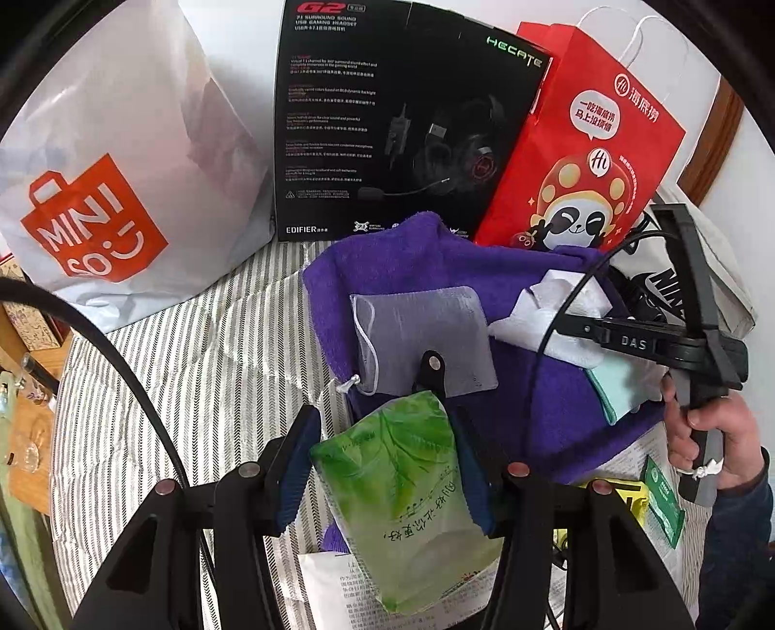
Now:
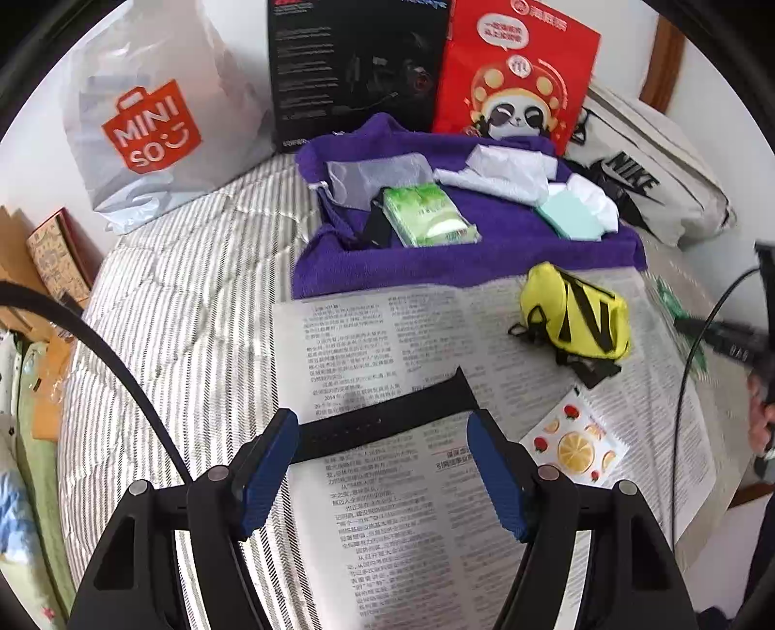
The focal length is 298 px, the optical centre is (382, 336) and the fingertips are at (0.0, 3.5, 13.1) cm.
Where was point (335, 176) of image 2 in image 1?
[362, 329]
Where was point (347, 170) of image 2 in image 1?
[376, 310]
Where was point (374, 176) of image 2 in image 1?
[411, 321]
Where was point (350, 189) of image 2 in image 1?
[380, 349]
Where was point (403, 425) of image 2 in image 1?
out of view
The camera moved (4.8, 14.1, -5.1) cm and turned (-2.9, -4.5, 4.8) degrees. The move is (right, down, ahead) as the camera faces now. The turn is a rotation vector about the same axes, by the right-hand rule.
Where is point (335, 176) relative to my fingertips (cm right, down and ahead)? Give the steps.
Match in image 1: (362, 329)
Lens distortion: too large to triangulate
Depth by eye: about 25.7 cm
Right of the camera: about -4.6 cm
Down from the camera: about -15.5 cm
From the fingertips = (right, down, depth) - fingertips = (-4.6, -15.5, 25.7) - (0.0, 3.5, 13.1) = (-4.6, -19.0, 12.6) cm
Between the fingers? no
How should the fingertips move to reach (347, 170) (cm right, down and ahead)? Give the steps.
Match in image 1: (376, 310)
Lens distortion: too large to triangulate
Depth by eye: about 26.7 cm
Right of the camera: about -3.6 cm
Down from the camera: about -16.8 cm
From the fingertips = (right, down, depth) - fingertips = (-3.6, -16.8, 26.7) - (0.0, 3.5, 13.1) = (-3.6, -20.3, 13.6) cm
Between the fingers? no
